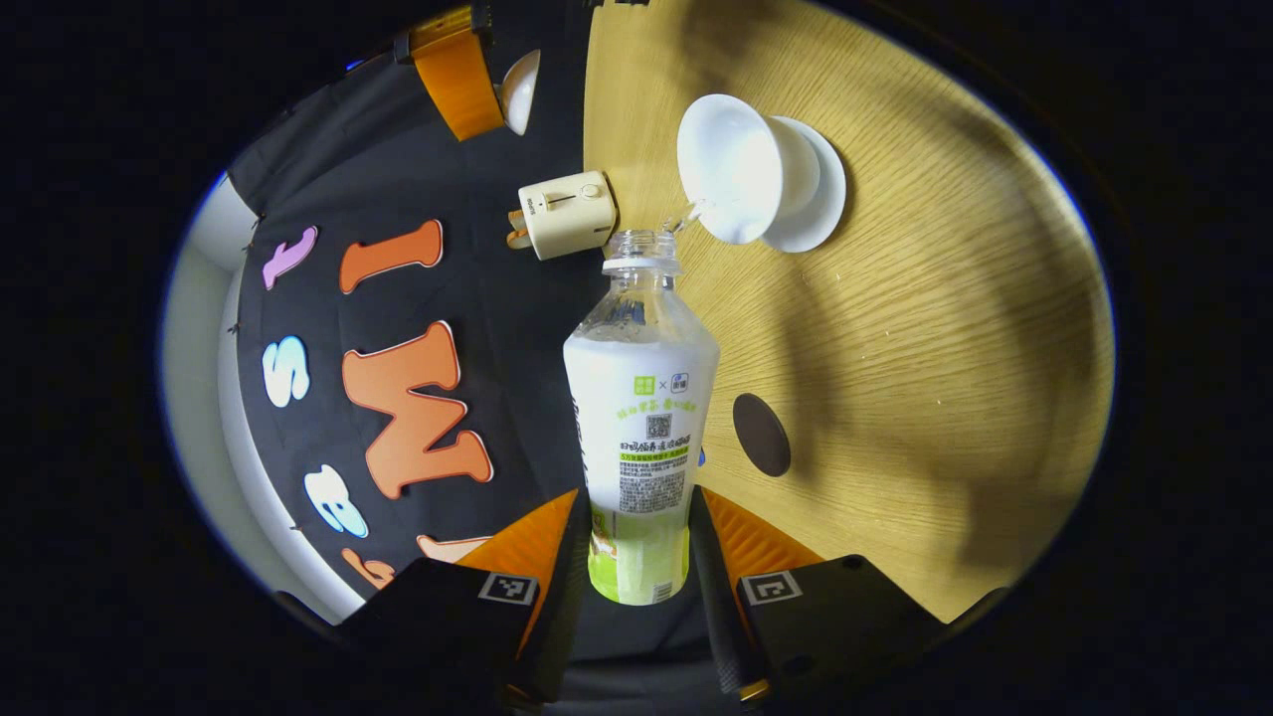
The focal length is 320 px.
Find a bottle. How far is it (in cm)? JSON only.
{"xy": [642, 351], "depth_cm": 8.5}
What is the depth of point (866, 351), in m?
0.12
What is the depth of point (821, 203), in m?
0.09
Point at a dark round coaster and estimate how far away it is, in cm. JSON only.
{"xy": [758, 426], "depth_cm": 25.4}
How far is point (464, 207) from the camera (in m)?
0.60
